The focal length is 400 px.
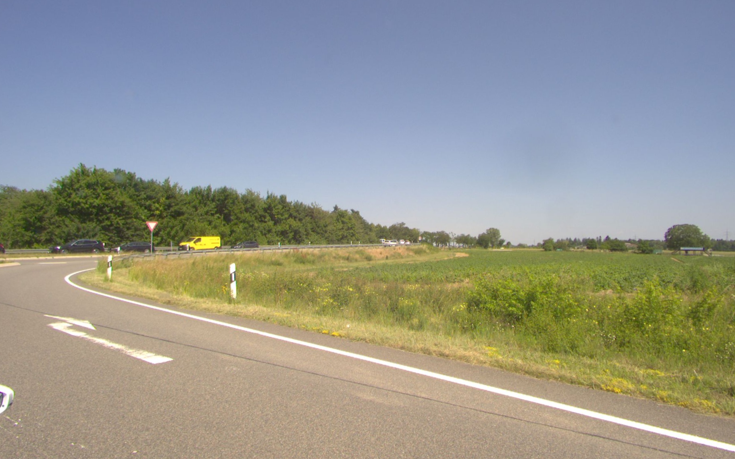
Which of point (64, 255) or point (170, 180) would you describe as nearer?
point (64, 255)

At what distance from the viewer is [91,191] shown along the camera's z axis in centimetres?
4607

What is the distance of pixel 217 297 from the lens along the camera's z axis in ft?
40.2

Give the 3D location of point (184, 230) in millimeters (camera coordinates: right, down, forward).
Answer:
(-25806, 148, 55624)

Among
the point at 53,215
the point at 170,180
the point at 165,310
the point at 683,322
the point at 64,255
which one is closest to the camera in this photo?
the point at 683,322

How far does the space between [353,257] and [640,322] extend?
5631 cm

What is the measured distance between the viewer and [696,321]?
723 centimetres

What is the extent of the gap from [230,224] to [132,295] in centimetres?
5813

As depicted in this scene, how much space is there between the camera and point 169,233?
53598 millimetres

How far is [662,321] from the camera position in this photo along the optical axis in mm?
6850

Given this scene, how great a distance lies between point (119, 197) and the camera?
48.2 m

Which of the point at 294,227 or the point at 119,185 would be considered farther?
the point at 294,227

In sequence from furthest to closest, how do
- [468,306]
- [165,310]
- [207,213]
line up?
[207,213] > [468,306] > [165,310]

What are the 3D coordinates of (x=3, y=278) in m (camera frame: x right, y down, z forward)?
(-14.69, 1.91, 15.80)

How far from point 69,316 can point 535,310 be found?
938 cm

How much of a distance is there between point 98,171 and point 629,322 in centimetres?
5725

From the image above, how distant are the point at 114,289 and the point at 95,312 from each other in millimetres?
5009

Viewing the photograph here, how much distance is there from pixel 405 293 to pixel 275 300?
4733 millimetres

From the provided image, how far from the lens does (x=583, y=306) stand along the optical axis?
28.4ft

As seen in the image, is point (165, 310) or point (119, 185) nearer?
point (165, 310)

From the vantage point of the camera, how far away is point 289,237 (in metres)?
74.0

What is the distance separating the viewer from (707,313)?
25.5 ft

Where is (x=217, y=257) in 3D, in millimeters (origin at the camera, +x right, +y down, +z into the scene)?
(-13851, 2497, 36286)
